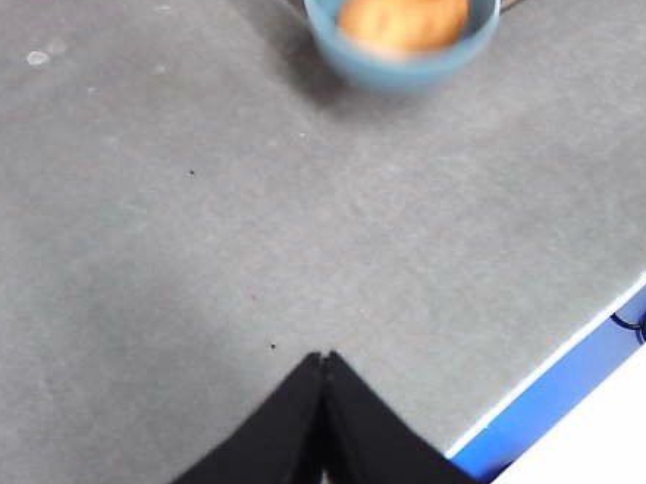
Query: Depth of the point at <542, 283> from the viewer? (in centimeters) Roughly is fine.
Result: It's about 44 cm away.
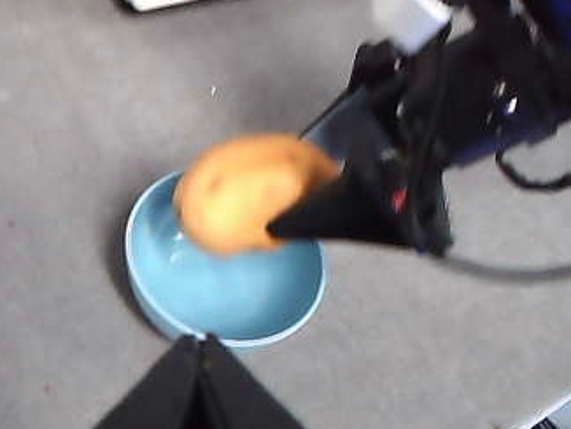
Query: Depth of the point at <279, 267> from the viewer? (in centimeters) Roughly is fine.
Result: It's about 50 cm away.
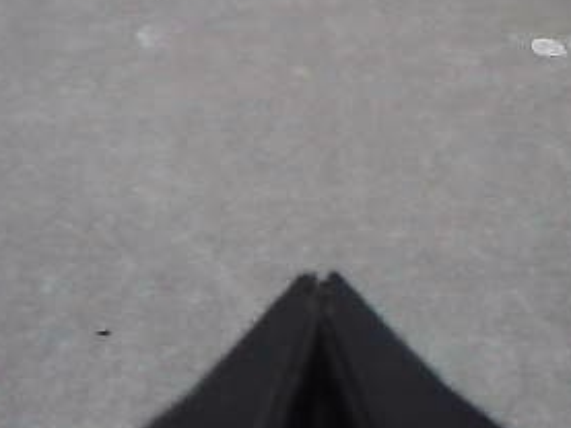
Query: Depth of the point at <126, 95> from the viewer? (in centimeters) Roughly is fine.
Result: It's about 40 cm away.
